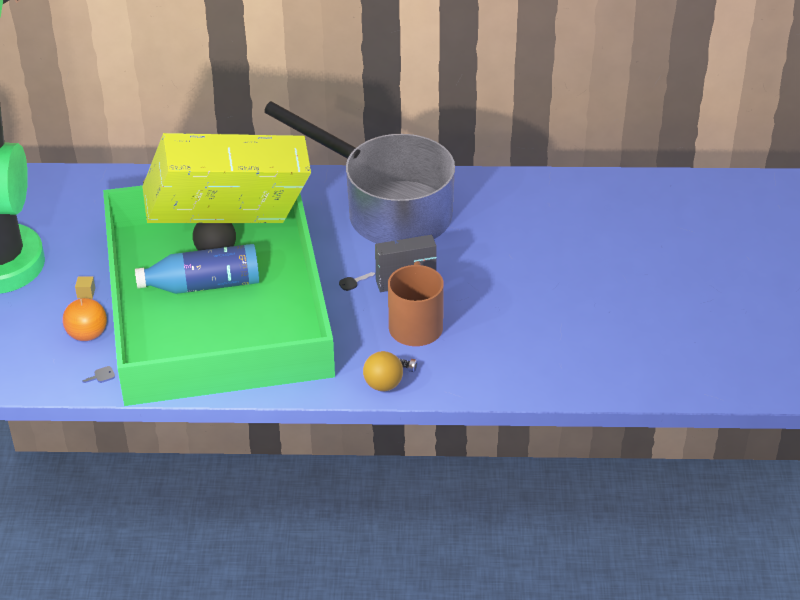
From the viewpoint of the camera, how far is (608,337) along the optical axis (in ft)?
7.829

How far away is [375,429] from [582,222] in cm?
99.5

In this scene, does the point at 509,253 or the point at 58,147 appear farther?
the point at 58,147

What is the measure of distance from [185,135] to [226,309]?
271 millimetres

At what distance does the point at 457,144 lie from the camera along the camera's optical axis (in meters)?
2.920

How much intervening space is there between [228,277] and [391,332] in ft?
0.857

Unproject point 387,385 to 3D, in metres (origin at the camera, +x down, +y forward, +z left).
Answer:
(0.120, 2.279, 0.017)

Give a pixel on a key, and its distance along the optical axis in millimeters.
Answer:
(353, 282), 2475 millimeters

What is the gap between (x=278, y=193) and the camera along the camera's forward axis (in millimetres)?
2429

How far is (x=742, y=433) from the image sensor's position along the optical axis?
341.1 centimetres

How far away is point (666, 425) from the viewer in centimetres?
228.8

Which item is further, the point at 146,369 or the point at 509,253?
the point at 509,253

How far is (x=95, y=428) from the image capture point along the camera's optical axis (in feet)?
11.307

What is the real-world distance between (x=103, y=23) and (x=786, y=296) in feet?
4.005

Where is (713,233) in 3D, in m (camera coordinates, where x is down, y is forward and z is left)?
(-0.104, 2.558, -0.492)

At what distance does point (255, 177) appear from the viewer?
237.1cm

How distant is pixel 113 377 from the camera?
233.0 cm

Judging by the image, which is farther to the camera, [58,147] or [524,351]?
[58,147]
